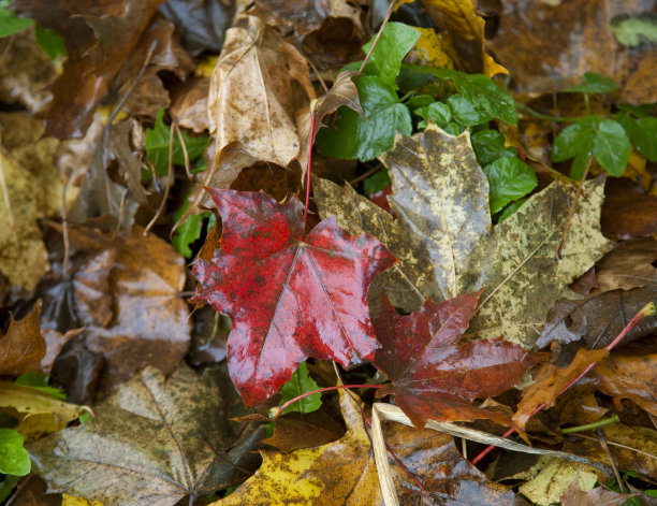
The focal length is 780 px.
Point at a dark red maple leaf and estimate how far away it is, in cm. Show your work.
Pixel: (287, 290)
Endpoints: (250, 193), (315, 357)
Span in the image = sqrt((315 - 250)^2 + (357 - 193)^2) = 176 px
True span ≈ 8.0 cm
Depth = focal length * true span / span in the image = 780 * 8.0 / 176 = 35.5 cm
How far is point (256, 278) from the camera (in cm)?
35.7
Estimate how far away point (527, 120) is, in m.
0.462
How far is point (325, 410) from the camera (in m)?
0.400
